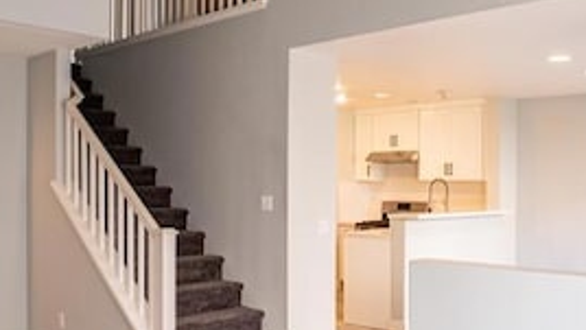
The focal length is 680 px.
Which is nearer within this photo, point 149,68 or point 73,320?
point 73,320

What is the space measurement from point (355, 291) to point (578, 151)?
121 inches

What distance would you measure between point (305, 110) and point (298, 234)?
3.24 ft

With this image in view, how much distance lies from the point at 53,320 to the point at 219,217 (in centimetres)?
153

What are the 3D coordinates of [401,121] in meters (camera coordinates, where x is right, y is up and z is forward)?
(1.40, 0.56, 8.66)

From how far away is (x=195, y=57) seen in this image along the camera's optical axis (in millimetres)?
6189

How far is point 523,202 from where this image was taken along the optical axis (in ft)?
26.4

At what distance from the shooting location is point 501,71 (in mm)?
6114

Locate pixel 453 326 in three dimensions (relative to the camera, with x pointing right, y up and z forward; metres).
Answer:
(1.02, -1.02, 4.24)

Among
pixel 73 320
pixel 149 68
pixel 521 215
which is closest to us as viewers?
pixel 73 320

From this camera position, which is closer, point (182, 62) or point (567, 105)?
point (182, 62)

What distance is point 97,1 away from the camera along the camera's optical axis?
16.6ft

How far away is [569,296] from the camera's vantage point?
3.68m

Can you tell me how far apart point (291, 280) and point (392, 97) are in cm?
338

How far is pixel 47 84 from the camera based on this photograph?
227 inches

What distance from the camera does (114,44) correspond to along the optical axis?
713cm

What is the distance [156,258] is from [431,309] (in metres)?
1.82

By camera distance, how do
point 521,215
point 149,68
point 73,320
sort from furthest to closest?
point 521,215, point 149,68, point 73,320

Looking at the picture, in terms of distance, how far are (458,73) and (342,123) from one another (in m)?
3.50

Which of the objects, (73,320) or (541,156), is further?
(541,156)

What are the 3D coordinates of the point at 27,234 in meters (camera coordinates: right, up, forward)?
(-2.23, -0.59, 6.00)

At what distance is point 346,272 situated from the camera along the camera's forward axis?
696 cm

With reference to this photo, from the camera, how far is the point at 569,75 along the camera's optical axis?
6340 mm
